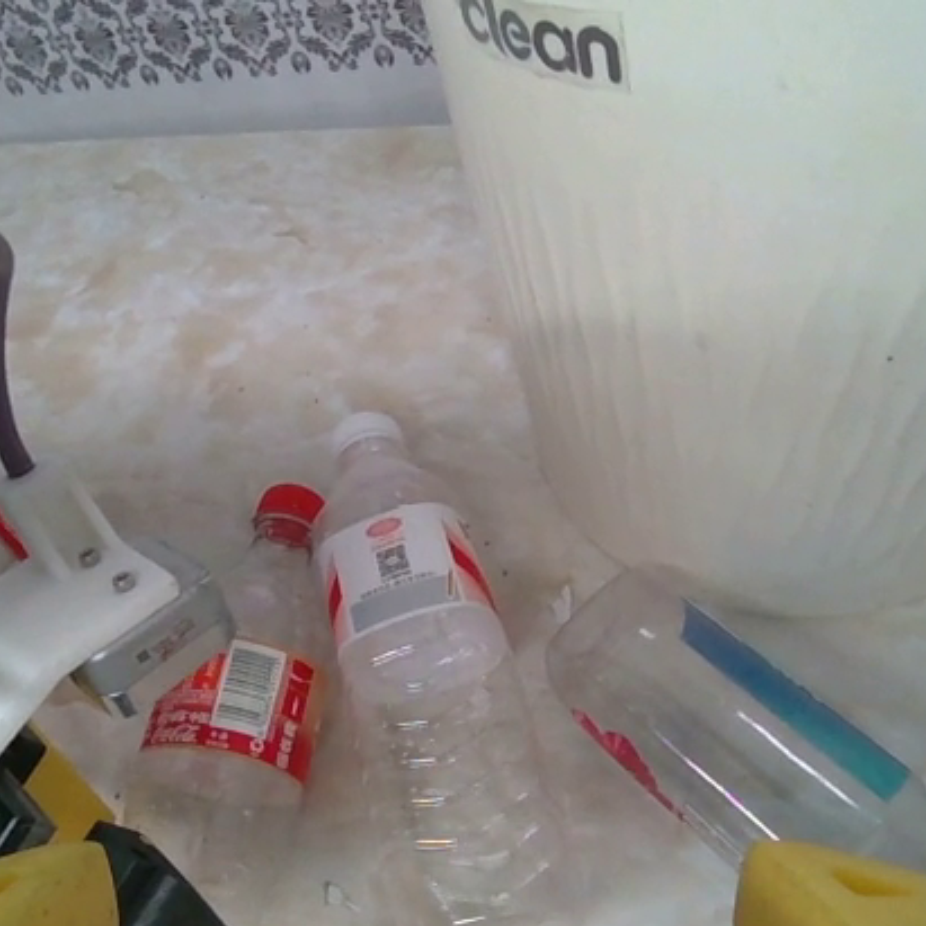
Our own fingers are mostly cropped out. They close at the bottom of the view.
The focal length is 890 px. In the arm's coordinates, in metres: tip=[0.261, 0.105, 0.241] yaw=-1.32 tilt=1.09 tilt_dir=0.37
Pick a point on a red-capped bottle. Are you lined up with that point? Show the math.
Red-capped bottle: at (228, 710)
Spot straight below the gripper: below the image
Offset right in the image ~ -0.108 m
Offset up in the image ~ 0.111 m
Image right, in the arm's axes = (cos(yaw), sin(yaw)) = (cos(-1.32), sin(-1.32)) = (0.248, -0.969)
Image up, in the arm's axes = (-sin(yaw), cos(yaw)) = (0.969, 0.248)
Move = offset right * image right + offset up * image up = -0.108 * (0.248, -0.969) + 0.111 * (0.969, 0.248) = (0.081, 0.132) m
Goal = tip + move = (0.261, 0.105) + (0.081, 0.132) = (0.342, 0.237) m
Distance to move = sqrt(0.081**2 + 0.132**2) = 0.155 m
Lined up (within 0.02 m)? 0.155 >= 0.02, so no
